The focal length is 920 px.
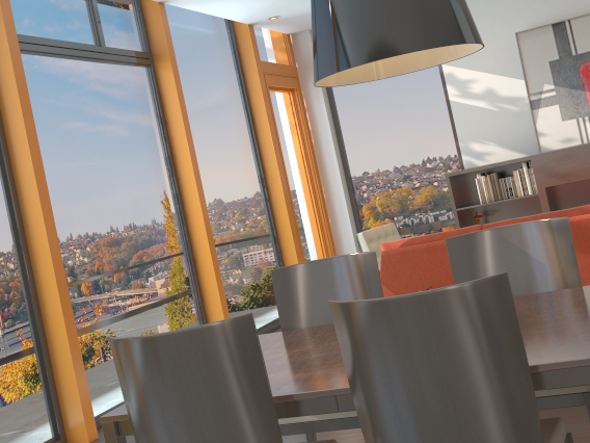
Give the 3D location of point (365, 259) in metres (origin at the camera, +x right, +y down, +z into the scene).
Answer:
(0.29, 0.16, 3.88)

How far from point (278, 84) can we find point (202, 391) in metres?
7.94

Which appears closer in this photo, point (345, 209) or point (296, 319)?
point (296, 319)

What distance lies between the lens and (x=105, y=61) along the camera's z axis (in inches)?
283

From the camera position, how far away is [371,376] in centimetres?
236

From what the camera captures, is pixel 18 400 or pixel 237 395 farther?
pixel 18 400

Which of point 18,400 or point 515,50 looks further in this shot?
point 515,50

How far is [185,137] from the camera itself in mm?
7876

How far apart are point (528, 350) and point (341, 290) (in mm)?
1478

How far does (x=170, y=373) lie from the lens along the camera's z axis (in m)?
2.51

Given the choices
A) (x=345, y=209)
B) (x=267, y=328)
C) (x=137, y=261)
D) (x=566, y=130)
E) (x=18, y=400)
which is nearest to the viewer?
(x=18, y=400)

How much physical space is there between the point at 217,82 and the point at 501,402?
7.22 meters

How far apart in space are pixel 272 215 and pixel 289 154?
95 cm

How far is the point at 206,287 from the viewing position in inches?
313

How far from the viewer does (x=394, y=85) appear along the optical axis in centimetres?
1072

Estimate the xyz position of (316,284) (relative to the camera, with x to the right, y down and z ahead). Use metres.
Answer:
(0.09, 0.27, 4.00)

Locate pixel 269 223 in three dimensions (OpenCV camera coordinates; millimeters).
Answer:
(-269, 15, 9707)

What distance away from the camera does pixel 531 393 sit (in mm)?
2314

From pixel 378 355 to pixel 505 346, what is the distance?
307 millimetres

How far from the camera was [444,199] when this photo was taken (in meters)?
10.7

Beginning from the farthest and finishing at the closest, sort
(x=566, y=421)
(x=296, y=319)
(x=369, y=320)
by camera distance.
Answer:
(x=566, y=421)
(x=296, y=319)
(x=369, y=320)

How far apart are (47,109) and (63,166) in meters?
0.42

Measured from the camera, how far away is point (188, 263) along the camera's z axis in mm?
7908
